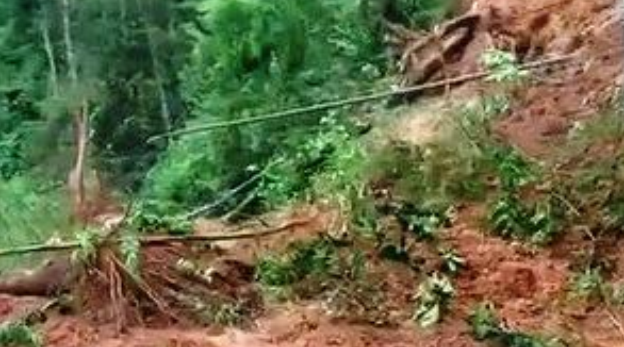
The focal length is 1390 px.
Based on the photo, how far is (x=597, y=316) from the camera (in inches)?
593

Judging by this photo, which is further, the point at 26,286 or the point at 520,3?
the point at 520,3

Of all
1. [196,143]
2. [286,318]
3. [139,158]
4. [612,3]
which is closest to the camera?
[286,318]

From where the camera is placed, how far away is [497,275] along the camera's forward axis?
15865 millimetres

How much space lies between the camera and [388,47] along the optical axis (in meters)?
23.5

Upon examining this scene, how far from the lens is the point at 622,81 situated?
1814 centimetres

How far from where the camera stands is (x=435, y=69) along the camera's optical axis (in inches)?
862

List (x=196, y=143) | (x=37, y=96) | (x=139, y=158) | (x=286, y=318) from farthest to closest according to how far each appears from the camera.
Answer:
1. (x=37, y=96)
2. (x=139, y=158)
3. (x=196, y=143)
4. (x=286, y=318)

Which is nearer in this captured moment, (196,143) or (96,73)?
(196,143)

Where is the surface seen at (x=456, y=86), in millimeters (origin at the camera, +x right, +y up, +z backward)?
(2121, 1285, -20755)

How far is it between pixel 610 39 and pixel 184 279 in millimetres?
7366

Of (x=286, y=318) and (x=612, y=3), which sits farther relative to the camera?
(x=612, y=3)

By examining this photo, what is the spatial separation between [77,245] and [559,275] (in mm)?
5393

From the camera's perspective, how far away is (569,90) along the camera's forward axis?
62.7 ft

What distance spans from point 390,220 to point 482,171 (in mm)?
1551

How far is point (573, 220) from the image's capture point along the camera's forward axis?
646 inches

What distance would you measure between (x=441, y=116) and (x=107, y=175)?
12.5 metres

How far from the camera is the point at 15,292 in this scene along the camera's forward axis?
1587 centimetres

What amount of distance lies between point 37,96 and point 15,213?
19809 mm

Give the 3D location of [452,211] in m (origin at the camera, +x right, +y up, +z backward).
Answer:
(1.69, -0.46, -16.95)

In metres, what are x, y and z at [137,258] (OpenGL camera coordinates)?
(-1.94, -0.95, -15.36)

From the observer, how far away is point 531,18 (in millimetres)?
21270

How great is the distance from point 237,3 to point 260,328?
1135 centimetres
